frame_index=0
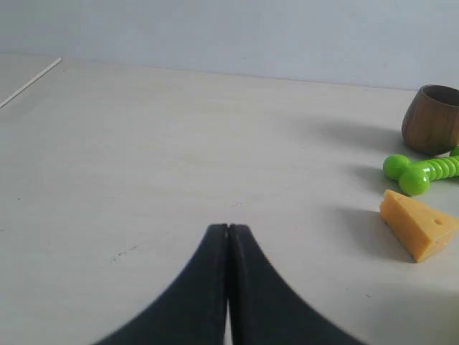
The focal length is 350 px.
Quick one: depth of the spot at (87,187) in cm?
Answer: 31.2 cm
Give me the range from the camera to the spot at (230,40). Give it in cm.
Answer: 53.0 cm
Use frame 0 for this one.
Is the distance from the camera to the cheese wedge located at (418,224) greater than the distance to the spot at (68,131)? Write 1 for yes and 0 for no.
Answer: 0
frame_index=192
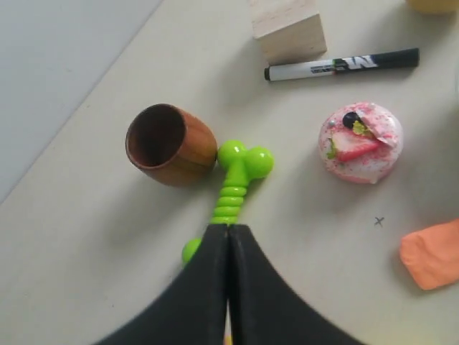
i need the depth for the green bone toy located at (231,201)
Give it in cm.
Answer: 32.4 cm
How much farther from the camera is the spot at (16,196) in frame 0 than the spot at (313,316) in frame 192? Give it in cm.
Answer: 22.9 cm
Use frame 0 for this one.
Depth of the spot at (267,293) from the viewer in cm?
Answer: 7.6 cm
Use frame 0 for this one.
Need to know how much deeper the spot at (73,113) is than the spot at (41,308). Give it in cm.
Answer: 19.9 cm
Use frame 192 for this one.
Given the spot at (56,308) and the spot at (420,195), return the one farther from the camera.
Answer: The spot at (56,308)
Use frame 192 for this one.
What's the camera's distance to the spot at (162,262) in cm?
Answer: 36.4 cm
